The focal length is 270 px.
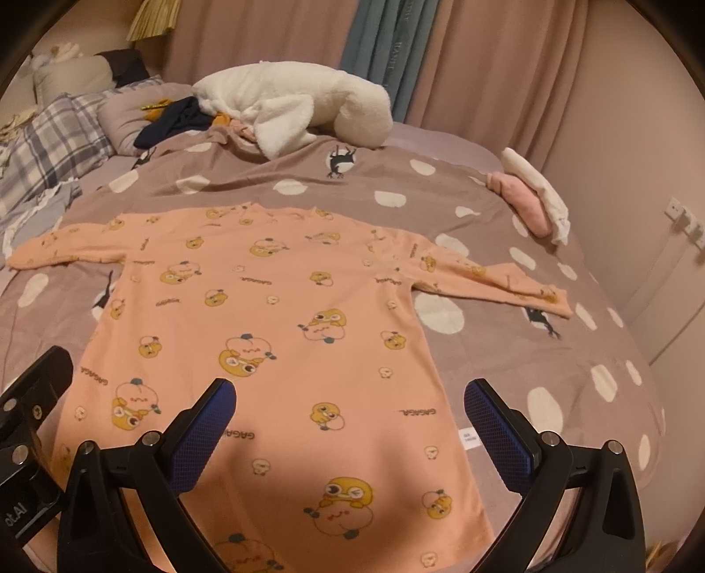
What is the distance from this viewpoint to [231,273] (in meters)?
0.27

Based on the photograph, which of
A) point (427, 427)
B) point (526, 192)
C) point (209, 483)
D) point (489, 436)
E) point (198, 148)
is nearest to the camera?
point (489, 436)

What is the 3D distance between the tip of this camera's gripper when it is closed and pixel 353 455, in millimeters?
85

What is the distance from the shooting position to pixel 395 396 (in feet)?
0.71

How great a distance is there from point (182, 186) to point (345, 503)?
0.52 meters

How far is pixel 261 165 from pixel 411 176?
0.33 meters

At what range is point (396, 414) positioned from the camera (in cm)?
20.4

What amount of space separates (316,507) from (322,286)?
0.21 m

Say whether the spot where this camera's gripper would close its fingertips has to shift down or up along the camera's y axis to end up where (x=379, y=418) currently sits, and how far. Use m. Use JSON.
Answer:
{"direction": "down", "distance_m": 0.055}

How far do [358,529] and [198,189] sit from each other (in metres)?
0.53

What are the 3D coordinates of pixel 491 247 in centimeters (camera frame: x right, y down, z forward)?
(27.1, -10.6, 47.2)

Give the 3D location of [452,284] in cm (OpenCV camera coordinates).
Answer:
(13.6, -2.4, 35.0)

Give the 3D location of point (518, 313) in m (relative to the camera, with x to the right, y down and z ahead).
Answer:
(0.246, 0.016, 0.346)

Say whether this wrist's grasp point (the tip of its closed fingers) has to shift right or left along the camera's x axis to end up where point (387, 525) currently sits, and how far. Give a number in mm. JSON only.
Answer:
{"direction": "right", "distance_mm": 23}

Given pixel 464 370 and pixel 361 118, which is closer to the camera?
pixel 464 370

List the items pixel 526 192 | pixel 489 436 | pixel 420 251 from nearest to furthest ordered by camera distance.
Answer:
1. pixel 489 436
2. pixel 420 251
3. pixel 526 192

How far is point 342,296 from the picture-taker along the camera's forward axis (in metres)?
0.28

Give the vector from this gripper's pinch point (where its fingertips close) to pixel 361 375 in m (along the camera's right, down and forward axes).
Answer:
(0.007, 0.025, 0.095)

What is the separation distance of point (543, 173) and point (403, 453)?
174.9cm

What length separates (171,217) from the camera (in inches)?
13.07

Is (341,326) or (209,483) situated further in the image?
(341,326)

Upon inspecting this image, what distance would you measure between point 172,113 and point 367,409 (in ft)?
2.67

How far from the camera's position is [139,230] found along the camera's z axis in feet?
0.96

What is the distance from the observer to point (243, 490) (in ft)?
0.44

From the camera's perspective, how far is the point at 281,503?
0.445 feet

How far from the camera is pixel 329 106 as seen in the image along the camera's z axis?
51.3cm

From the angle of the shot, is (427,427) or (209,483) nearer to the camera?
(209,483)
